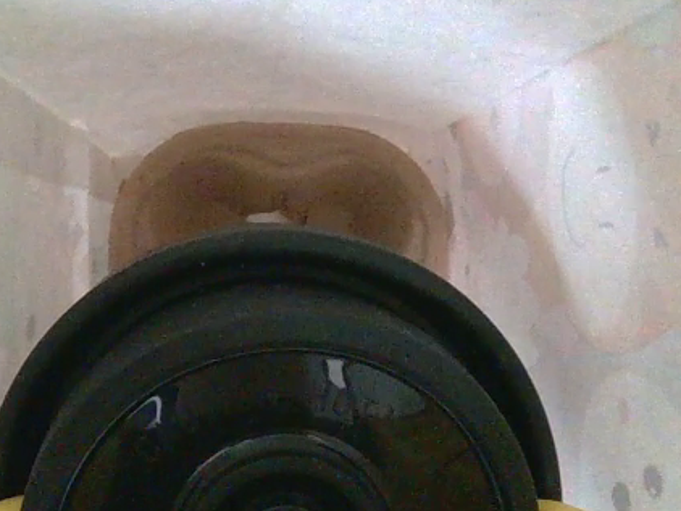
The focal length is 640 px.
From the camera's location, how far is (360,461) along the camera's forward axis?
0.075 m

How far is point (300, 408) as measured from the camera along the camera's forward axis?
0.074 metres

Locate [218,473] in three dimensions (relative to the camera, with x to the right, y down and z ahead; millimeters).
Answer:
(-14, 25, 70)

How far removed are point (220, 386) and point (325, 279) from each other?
0.079 feet

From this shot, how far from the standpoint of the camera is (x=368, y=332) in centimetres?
7.6

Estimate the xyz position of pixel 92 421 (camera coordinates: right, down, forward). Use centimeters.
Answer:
(-2.9, 1.9, 7.1)

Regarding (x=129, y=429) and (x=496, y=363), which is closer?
(x=129, y=429)

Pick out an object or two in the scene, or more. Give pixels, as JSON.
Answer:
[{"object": "patterned bag", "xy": [664, 224]}]

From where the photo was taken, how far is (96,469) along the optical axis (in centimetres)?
7.1

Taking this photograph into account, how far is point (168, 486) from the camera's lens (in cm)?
7.2

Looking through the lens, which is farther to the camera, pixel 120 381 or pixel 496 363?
pixel 496 363

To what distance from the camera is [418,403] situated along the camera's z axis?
0.077 meters

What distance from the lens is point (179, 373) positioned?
0.072 m

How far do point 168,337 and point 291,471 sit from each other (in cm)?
2.1

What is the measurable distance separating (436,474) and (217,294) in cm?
3.6

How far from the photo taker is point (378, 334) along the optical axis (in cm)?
7.6

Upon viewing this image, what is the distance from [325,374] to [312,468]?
11mm
